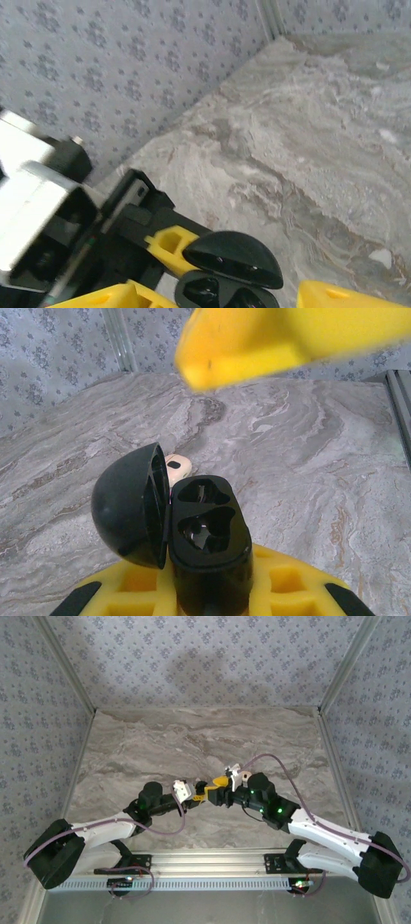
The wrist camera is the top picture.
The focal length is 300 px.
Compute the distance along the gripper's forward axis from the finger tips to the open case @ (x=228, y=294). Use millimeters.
Close to 30 mm.
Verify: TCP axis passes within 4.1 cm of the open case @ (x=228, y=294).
yes
